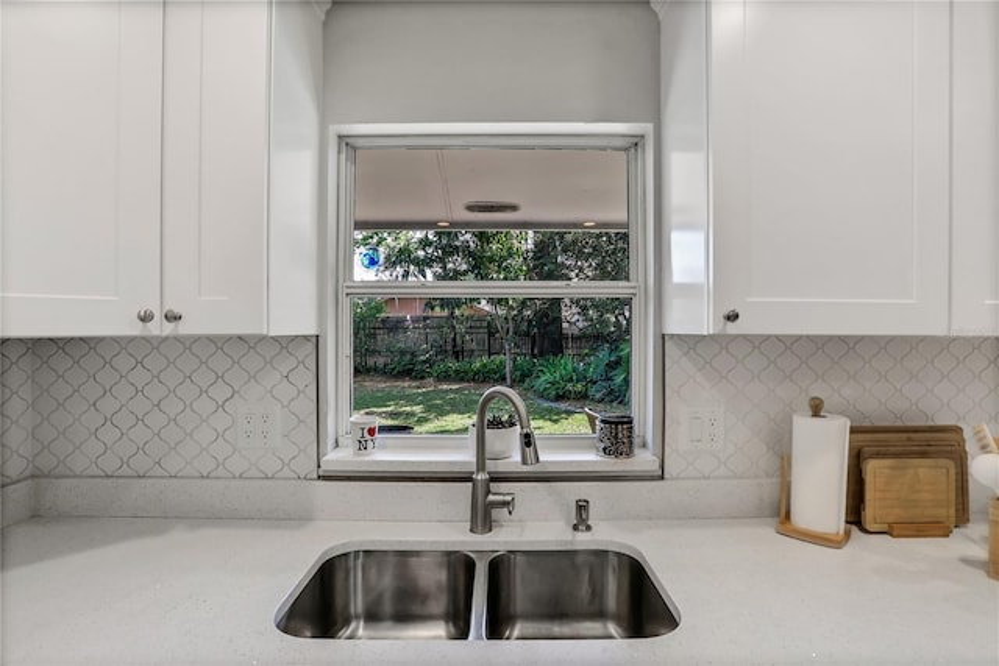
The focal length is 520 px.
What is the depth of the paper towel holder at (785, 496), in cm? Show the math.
Opposite edges: (780, 465), (847, 542)
Physical size ≈ 27.3 cm
Apparent size = sqrt((847 - 780)^2 + (542 - 465)^2) = 102 px
Depth = focal length * physical size / apparent size = 520 * 27.3 / 102 = 139.2 cm
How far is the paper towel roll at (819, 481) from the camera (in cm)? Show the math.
Opposite edges: (825, 413), (820, 533)
Physical size ≈ 31.1 cm
Apparent size = sqrt((825 - 820)^2 + (533 - 413)^2) = 120 px
Depth = focal length * physical size / apparent size = 520 * 31.1 / 120 = 134.8 cm
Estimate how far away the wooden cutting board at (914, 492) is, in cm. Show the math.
Opposite edges: (863, 496), (955, 496)
Physical size ≈ 25.0 cm
Apparent size = 955 - 863 = 92 px
Depth = focal length * physical size / apparent size = 520 * 25.0 / 92 = 141.3 cm
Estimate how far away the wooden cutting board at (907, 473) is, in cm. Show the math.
Opposite edges: (848, 480), (969, 480)
Physical size ≈ 34.3 cm
Apparent size = 969 - 848 = 121 px
Depth = focal length * physical size / apparent size = 520 * 34.3 / 121 = 147.4 cm
